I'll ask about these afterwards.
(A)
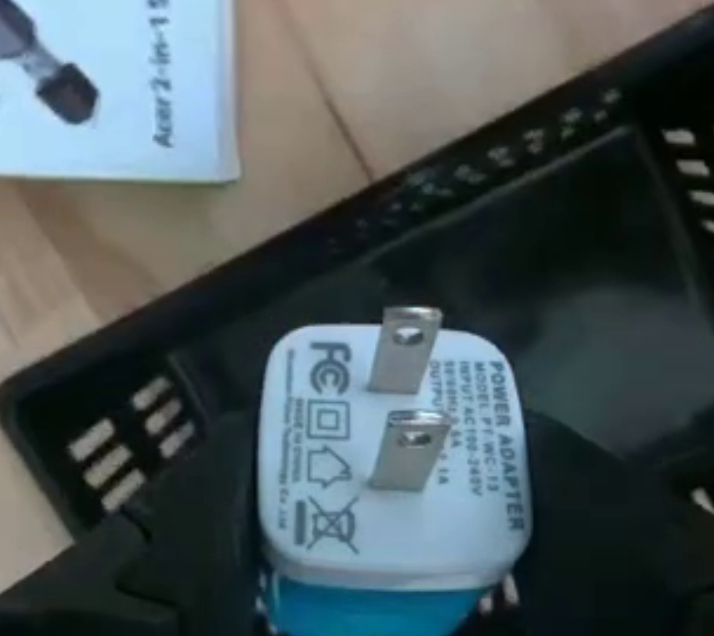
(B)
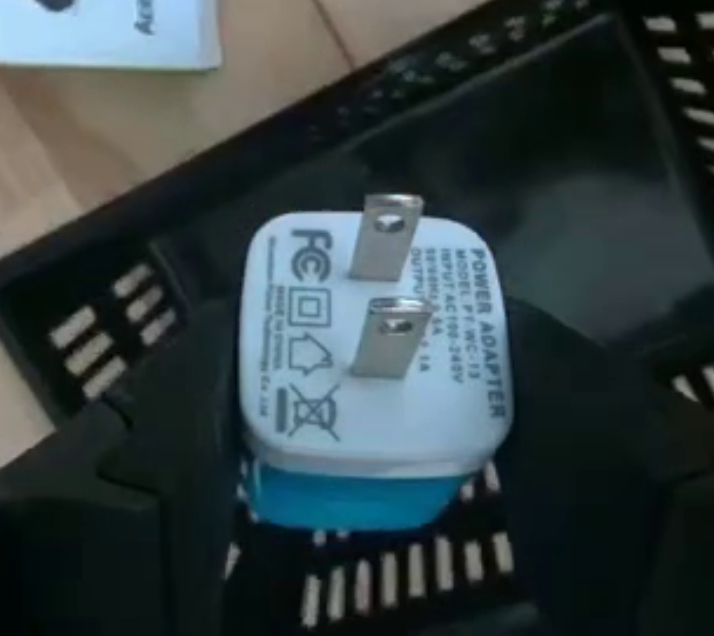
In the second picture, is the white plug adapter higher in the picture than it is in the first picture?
Yes.
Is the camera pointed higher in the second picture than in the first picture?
No.
